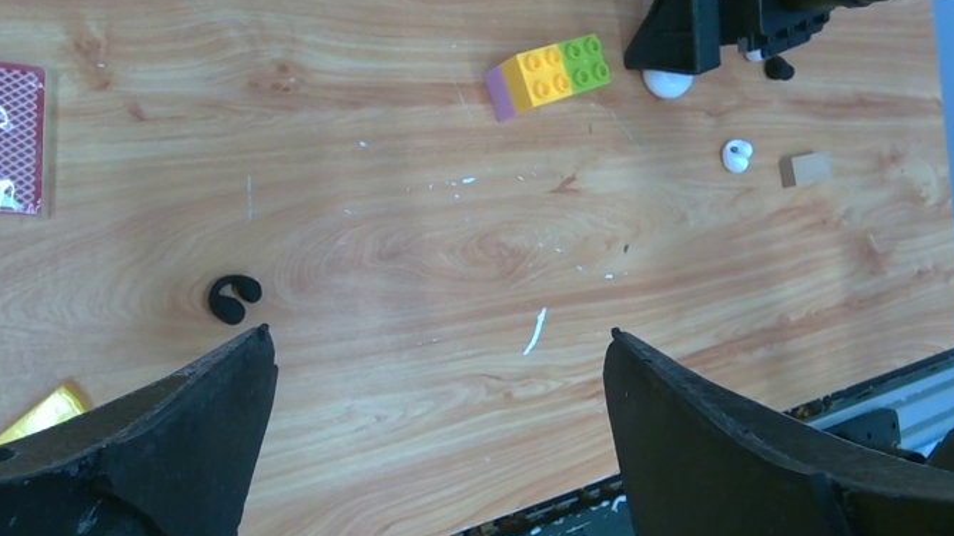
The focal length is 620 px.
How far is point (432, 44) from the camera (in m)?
0.373
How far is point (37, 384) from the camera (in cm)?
27.8
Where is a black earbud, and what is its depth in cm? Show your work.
Location: (226, 307)
Opposite edges: (215, 317), (247, 277)
Apparent size = √((247 − 215)² + (317 − 277)²) = 51 px
Real size ≈ 2.5 cm
Depth = focal length × real size / apparent size = 620 × 2.5 / 51 = 30.4 cm
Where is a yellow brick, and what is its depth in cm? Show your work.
Location: (536, 76)
Opposite edges: (507, 87), (564, 68)
Apparent size = √((564 − 507)² + (87 − 68)²) = 60 px
Real size ≈ 3.6 cm
Depth = focal length × real size / apparent size = 620 × 3.6 / 60 = 37.2 cm
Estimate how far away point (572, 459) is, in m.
0.410
